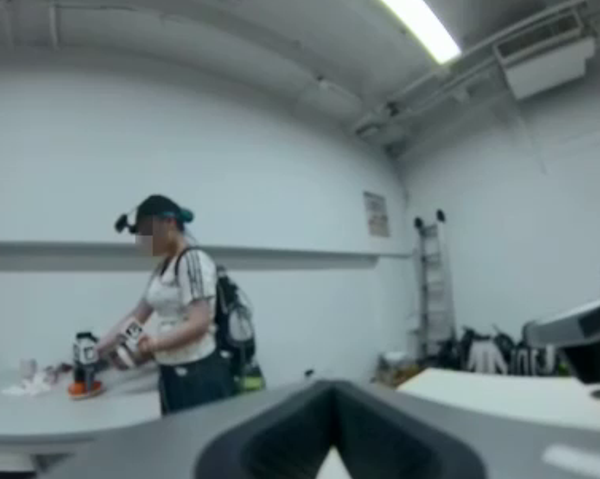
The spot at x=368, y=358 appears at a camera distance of 237 cm.
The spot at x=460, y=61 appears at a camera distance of 198 cm.
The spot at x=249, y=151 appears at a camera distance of 205 cm.
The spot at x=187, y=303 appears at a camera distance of 87 cm.
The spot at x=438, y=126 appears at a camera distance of 281 cm.
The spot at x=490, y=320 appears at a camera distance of 214 cm.
